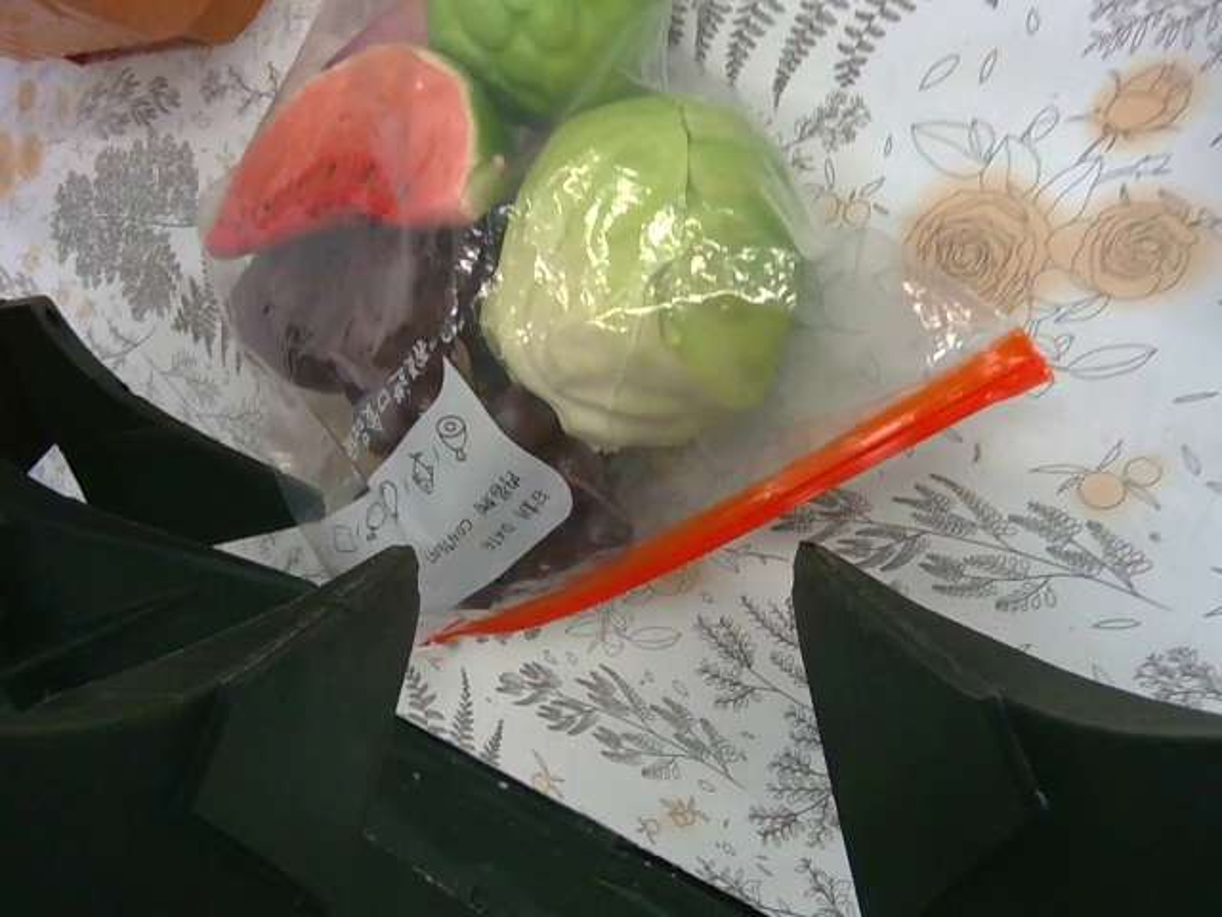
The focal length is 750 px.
<question>In millimetres, what is the displacement from the camera's optical center to the orange zip strip? Use the axes x right, y down, z forward.</question>
<answer>[42, 9, 210]</answer>
<question>Camera-frame coordinates of the red slice (x right, y down, z forward), in millimetres?</question>
<answer>[-82, -103, 238]</answer>
<question>Along the camera axes (x right, y down, z forward), how far is the pale green ball from the camera in each direction? Give signed values in millimetres.</question>
<answer>[7, -43, 179]</answer>
